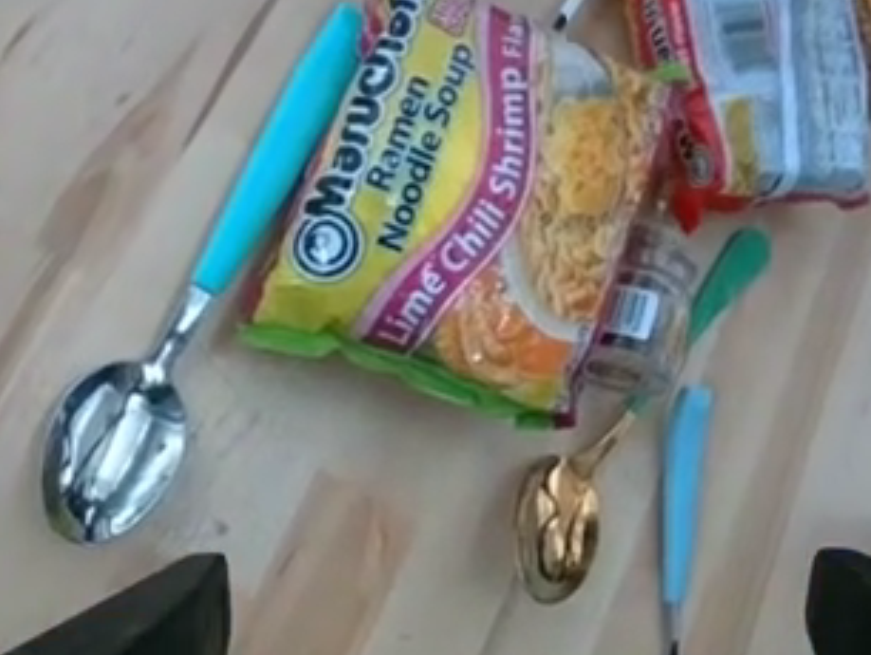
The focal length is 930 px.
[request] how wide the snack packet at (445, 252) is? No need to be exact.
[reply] 10 centimeters
